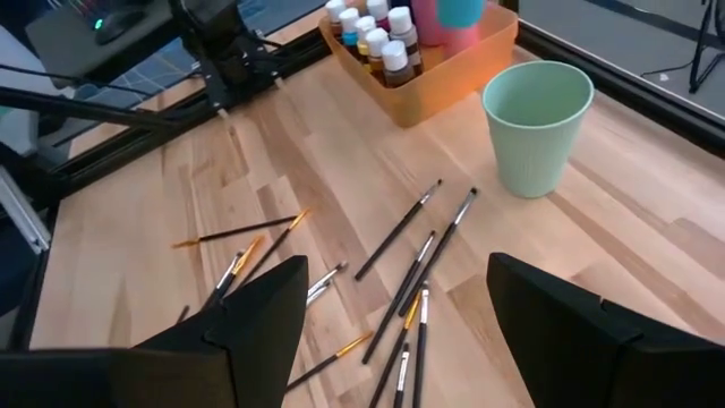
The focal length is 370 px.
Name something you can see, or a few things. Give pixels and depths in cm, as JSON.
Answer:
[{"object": "brushes", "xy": [403, 287], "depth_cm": 34.0}]

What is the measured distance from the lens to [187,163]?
0.56 m

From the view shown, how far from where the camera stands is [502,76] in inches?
12.51

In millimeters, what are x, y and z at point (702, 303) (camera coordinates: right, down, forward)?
(246, 73, 267)

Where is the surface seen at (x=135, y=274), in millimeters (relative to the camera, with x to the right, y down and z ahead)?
(-291, 88, 453)

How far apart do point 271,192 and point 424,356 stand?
11.00 inches

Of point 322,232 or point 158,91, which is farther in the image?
point 158,91

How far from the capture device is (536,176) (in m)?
0.33

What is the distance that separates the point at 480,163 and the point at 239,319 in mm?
372

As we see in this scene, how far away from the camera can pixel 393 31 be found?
0.45 m

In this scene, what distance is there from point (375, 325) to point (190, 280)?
0.23m

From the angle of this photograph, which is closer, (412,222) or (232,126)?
(412,222)

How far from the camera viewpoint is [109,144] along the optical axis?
2.061ft

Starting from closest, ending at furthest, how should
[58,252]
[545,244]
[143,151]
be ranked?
[545,244]
[58,252]
[143,151]

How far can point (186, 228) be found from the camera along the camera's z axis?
18.77 inches

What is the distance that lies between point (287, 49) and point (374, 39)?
0.28m

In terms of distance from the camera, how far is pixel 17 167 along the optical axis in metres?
0.55

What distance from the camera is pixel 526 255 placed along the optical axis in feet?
1.07
